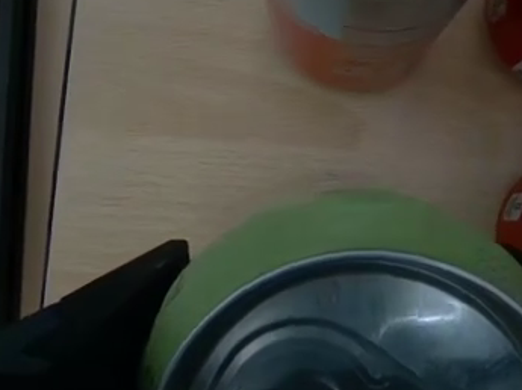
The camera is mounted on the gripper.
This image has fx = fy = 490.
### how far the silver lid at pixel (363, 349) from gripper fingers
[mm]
About 43 millimeters from the silver lid at pixel (363, 349).

